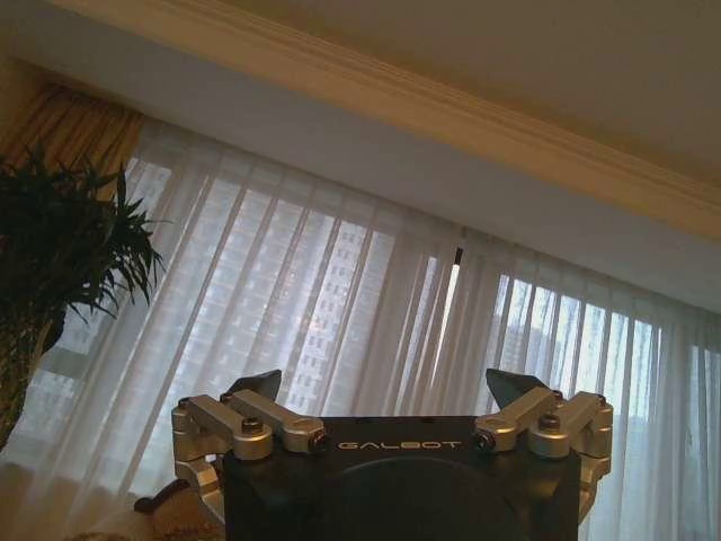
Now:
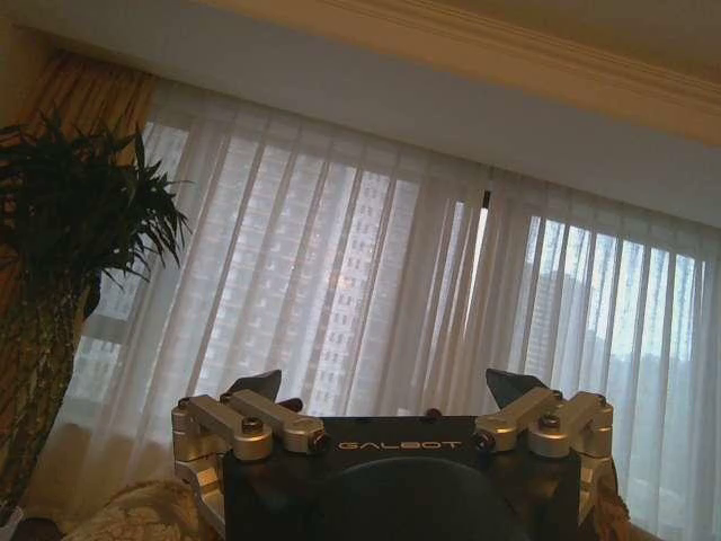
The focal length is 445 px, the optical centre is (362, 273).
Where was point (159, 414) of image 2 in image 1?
[111, 455]
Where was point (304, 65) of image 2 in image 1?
[291, 120]
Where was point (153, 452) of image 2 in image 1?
[100, 498]
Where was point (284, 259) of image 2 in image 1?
[257, 298]
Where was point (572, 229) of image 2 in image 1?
[539, 289]
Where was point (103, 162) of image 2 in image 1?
[82, 197]
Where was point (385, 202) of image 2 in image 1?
[362, 249]
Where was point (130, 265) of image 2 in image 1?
[98, 301]
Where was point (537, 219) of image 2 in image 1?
[506, 278]
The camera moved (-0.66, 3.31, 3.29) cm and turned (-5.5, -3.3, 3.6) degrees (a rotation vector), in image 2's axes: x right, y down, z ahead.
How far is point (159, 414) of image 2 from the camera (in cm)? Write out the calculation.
In image 1: (111, 455)
Lens distortion: small
With the camera's turn undone = (111, 455) rotated by (5.5, 3.3, -3.6) degrees = (161, 416)
Shift in x = 161 − 159 = 2 px, too small to triangulate
Depth ≈ 218.3 cm
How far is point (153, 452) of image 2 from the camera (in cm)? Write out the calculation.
In image 1: (100, 498)
Lens distortion: small
With the camera's turn undone = (100, 498) rotated by (5.5, 3.3, -3.6) degrees = (156, 455)
Shift in x = 156 − 153 = 3 px, too small to triangulate
Depth ≈ 215.0 cm
